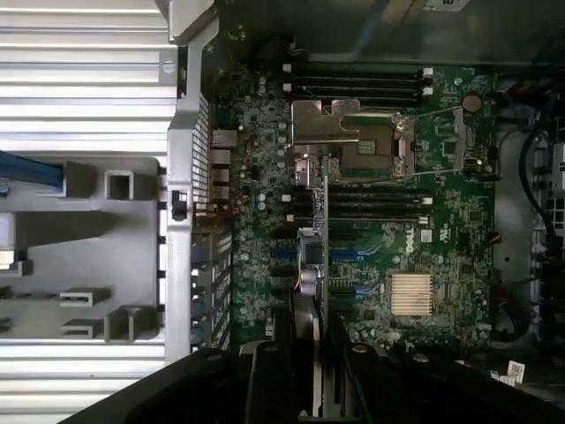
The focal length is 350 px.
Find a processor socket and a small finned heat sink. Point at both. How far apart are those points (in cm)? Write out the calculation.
Processor socket: at (378, 162), depth ≈ 37.0 cm
Small finned heat sink: at (410, 293), depth ≈ 37.1 cm
Gap in the image plane ≈ 14.5 cm
Depth gap = 37.1 - 37.0 = 0.1 cm
Straight-line distance = sqrt(gap in the image plane^2 + depth gap^2) = sqrt(14.5^2 + 0.1^2) = 14.5 cm
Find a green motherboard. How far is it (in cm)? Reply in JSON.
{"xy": [442, 222], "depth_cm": 37.3}
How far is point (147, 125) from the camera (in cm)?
39.6
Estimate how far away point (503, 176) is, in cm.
37.9
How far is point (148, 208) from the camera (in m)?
0.40
